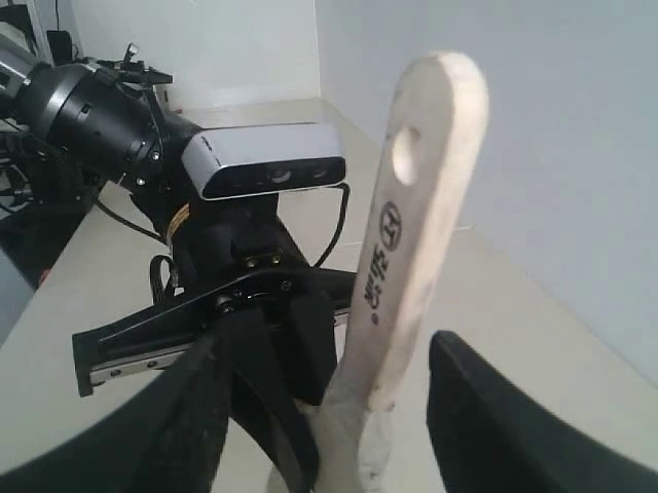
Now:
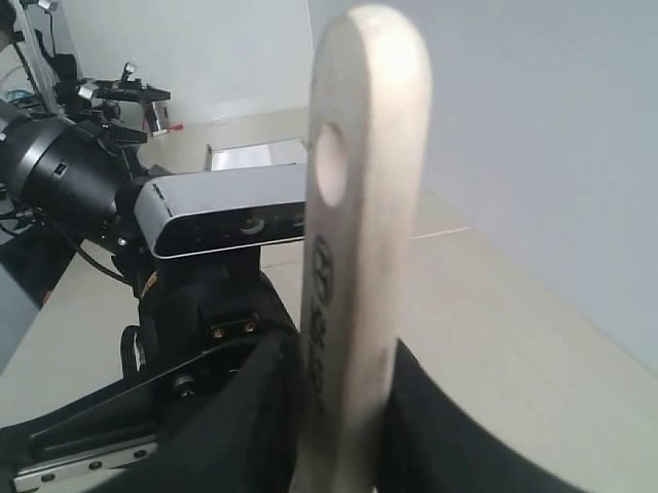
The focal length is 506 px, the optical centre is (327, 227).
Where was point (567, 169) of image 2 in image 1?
[570, 170]
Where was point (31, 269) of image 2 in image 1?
[27, 248]
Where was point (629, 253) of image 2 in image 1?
[629, 253]
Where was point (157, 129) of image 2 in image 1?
hidden
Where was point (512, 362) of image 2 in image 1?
[509, 356]
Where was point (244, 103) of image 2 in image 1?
[245, 91]
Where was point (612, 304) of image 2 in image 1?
[608, 303]
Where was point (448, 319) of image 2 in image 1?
[447, 313]
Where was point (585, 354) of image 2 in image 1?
[580, 351]
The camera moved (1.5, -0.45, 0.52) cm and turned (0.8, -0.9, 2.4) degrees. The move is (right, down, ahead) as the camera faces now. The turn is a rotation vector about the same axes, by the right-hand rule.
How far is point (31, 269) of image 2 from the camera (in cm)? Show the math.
In image 1: (27, 248)
Lens distortion: small
With the camera's turn undone = (27, 248) rotated by (-0.8, 0.9, -2.4) degrees = (39, 267)
Disparity in x = 39 - 31 = 8 px, too small to triangulate
Depth ≈ 115.3 cm
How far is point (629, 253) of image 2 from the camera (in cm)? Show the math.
In image 1: (629, 253)
Lens distortion: small
With the camera's turn undone = (629, 253) rotated by (-0.8, 0.9, -2.4) degrees = (641, 247)
Disparity in x = 641 - 629 = 12 px
Pixels from centre = 641 - 327 = 314 px
Depth = (focal length × move right - pixels from centre × move ahead) / disparity = (506 × 1.5 - 314 × 0.52) / 12 = (759 - 163.28) / 12 = 595.72 / 12 = 49.6 cm
